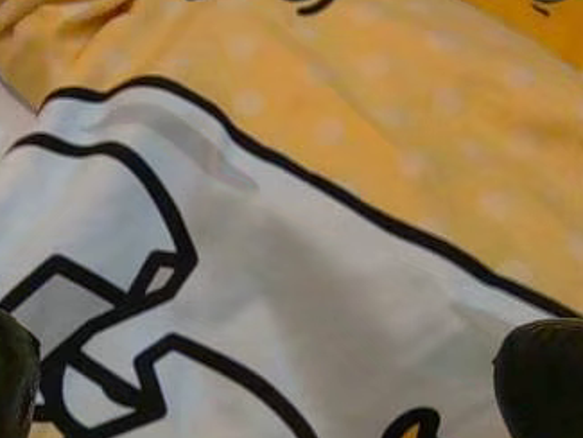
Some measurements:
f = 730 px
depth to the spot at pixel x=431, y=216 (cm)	24
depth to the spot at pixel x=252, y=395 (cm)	24
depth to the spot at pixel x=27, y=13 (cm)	28
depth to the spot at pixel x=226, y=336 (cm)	24
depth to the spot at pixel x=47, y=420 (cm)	22
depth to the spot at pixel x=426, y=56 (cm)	29
